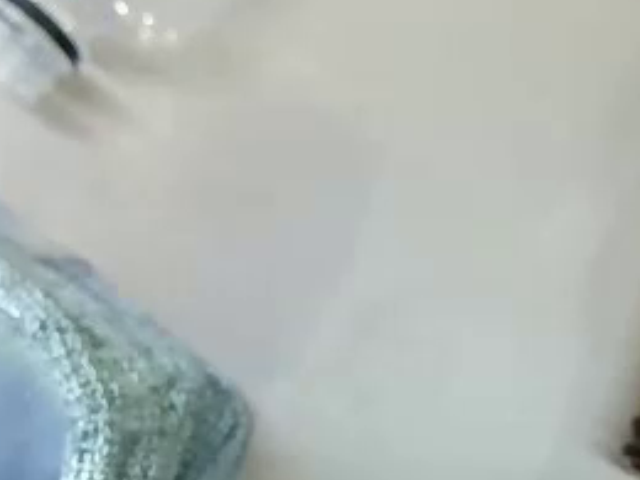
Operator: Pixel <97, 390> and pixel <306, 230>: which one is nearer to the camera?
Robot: I'd say pixel <97, 390>.
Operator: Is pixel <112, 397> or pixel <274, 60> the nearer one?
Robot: Pixel <112, 397> is closer.
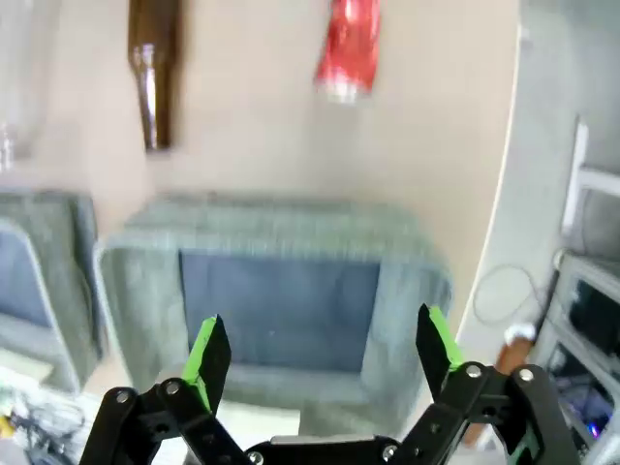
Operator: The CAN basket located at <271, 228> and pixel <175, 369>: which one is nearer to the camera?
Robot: I'd say the CAN basket located at <271, 228>.
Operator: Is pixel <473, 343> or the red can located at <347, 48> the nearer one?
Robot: The red can located at <347, 48> is closer.
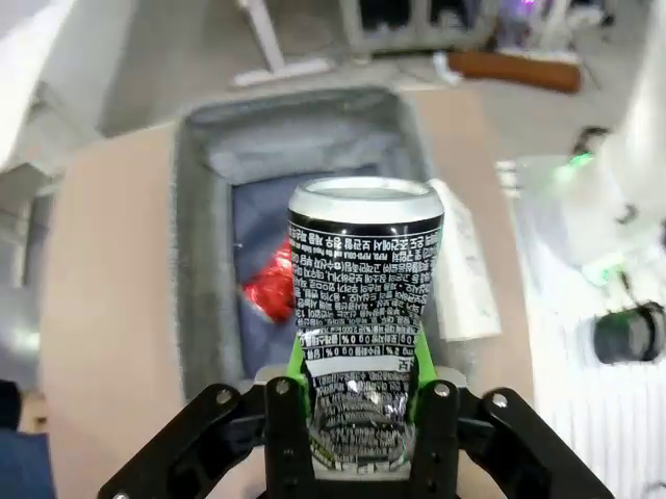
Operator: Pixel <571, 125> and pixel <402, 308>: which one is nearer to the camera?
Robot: I'd say pixel <402, 308>.
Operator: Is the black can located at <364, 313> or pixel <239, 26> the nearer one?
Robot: The black can located at <364, 313> is closer.
